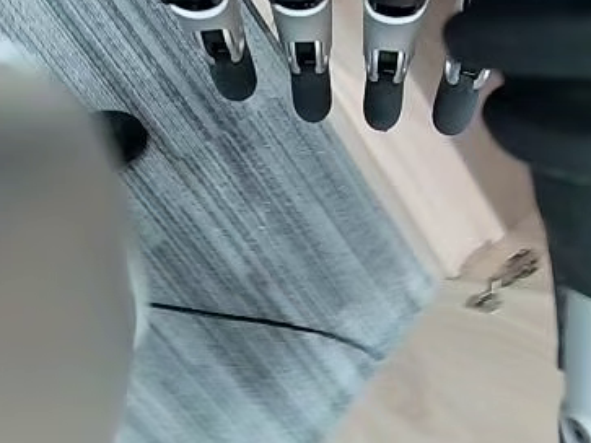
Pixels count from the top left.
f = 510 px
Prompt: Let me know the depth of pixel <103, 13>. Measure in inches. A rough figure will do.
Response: Approximately 24 inches.

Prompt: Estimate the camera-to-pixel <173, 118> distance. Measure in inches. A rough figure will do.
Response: Approximately 25 inches.

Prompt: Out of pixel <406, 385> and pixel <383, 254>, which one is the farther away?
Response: Pixel <383, 254>.

